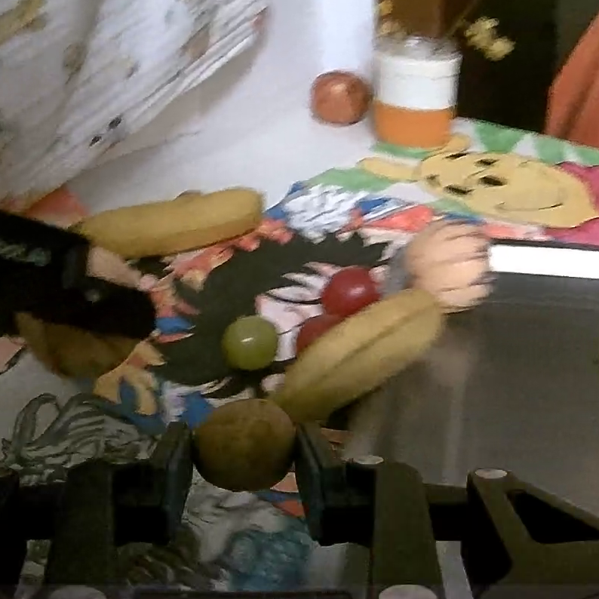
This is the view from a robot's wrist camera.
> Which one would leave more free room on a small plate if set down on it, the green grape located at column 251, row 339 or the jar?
the green grape
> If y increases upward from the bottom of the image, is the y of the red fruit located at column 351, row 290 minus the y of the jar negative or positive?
negative
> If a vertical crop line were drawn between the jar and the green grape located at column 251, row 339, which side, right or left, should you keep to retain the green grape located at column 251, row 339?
left
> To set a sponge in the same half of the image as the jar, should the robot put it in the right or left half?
right
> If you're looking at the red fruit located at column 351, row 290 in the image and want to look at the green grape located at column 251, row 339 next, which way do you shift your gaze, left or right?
left
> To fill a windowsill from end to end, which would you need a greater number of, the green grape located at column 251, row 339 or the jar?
the green grape
